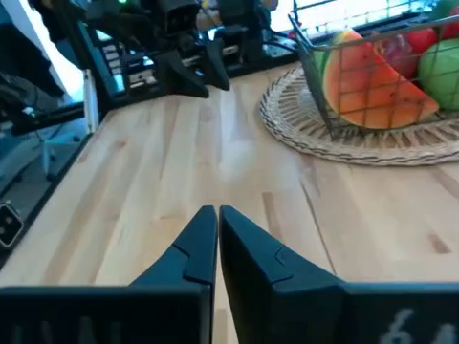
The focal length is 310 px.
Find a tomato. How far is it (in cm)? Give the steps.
Location: (421, 38)
Edges: (410, 45), (435, 32)
Apparent span = √((435 − 410)² + (45 − 32)²) = 28 px
Actual span ≈ 3.0 cm
Depth = focal length × actual span ÷ apparent span = 310 × 3.0 ÷ 28 = 33.2 cm
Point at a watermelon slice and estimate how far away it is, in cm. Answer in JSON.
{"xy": [374, 98], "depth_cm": 33.9}
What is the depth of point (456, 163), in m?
0.299
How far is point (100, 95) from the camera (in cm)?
70.0
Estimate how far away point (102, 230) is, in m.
0.381
